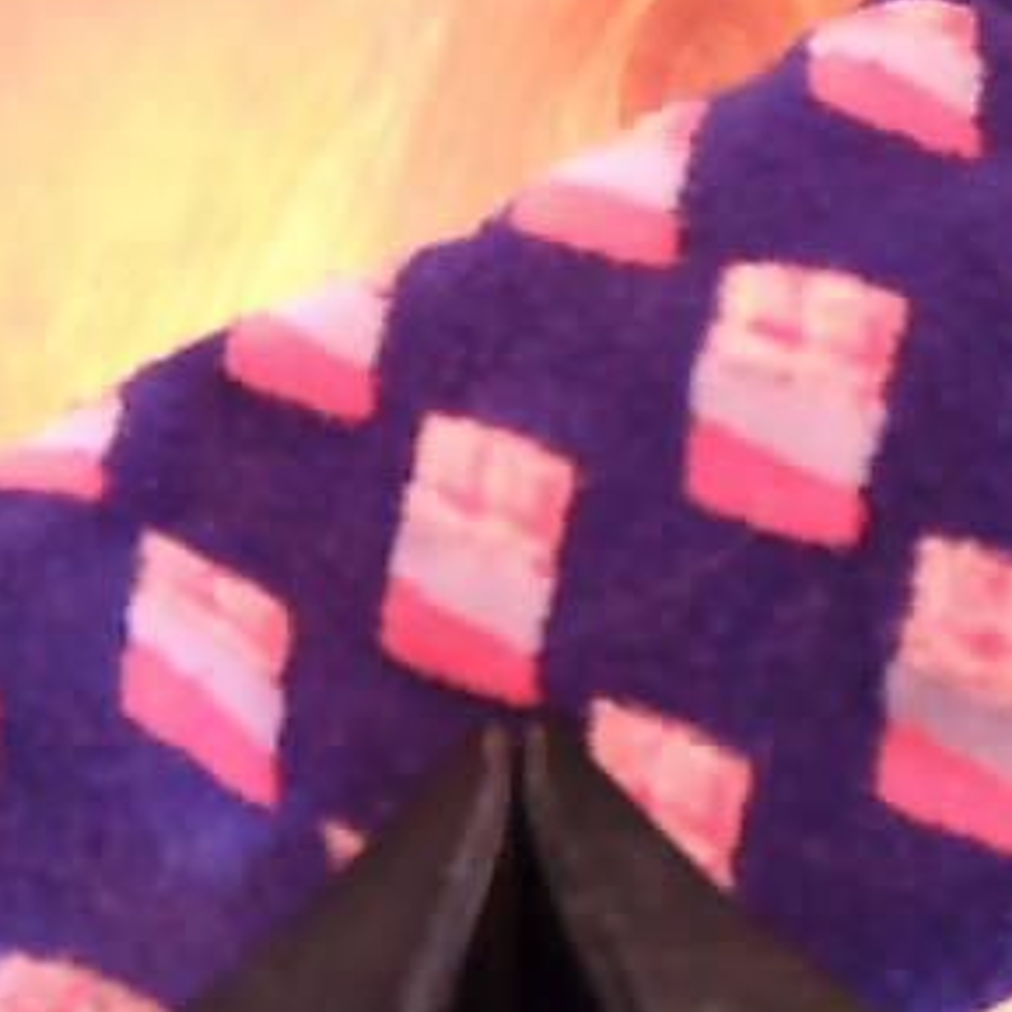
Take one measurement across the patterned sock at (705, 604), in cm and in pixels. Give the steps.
Actual span ≈ 7.2 cm
Endpoints: (462, 240), (975, 1009)
Span in pixels = √((975 - 462)² + (1009 - 240)²) = 924 px
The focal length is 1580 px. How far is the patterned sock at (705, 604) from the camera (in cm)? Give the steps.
Depth = focal length · actual span / span in pixels = 1580 · 7.2 / 924 = 12.3 cm
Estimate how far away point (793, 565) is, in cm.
12.3
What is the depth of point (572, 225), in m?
0.134
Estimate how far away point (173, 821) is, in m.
0.122
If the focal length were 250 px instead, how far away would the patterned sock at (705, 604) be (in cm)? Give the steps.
Depth = focal length · actual span / span in pixels = 250 · 7.2 / 924 = 1.9 cm
